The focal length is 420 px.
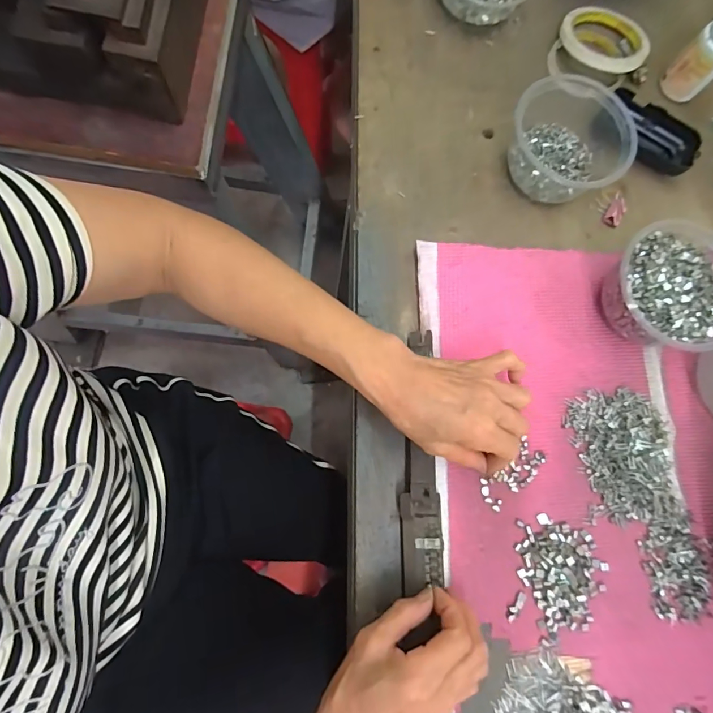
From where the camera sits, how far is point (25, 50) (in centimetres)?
39.4

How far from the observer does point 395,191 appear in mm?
425

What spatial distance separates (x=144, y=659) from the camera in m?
0.457

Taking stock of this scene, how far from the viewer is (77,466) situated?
0.821 feet

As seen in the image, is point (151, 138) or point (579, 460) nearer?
point (579, 460)

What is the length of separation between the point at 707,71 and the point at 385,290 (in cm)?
41.4

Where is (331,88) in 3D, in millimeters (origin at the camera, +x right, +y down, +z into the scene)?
(-61, -655, 1053)

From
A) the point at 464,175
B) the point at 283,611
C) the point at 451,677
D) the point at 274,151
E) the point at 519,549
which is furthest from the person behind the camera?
the point at 274,151

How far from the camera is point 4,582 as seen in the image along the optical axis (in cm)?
22.3

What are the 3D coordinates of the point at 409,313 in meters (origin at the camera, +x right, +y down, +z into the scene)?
(0.050, -0.041, 0.399)

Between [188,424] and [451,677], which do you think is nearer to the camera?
[451,677]

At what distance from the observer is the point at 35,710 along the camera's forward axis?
9.01 inches

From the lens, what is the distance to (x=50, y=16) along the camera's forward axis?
0.370 meters

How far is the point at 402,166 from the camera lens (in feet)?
1.408

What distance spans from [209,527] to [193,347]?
604mm

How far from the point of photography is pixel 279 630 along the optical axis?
0.498m

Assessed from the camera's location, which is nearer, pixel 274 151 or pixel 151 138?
pixel 151 138

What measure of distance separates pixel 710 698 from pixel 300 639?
1.309ft

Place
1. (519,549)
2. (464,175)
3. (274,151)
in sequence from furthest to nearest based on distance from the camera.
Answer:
(274,151) > (464,175) > (519,549)

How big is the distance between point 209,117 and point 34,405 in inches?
14.94

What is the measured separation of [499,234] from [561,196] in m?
0.071

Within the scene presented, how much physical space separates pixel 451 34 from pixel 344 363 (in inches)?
16.24

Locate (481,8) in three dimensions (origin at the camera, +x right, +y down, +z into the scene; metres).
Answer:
(0.132, -0.364, 0.452)
